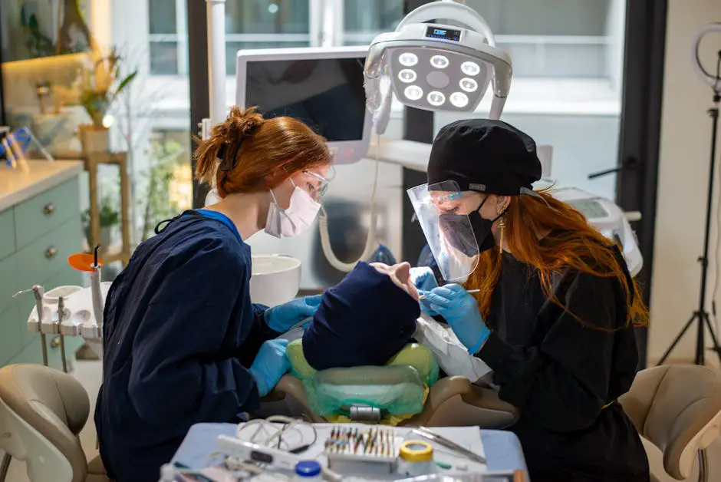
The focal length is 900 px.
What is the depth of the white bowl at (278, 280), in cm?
246.1
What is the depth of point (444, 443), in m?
1.463
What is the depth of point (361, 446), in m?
1.432
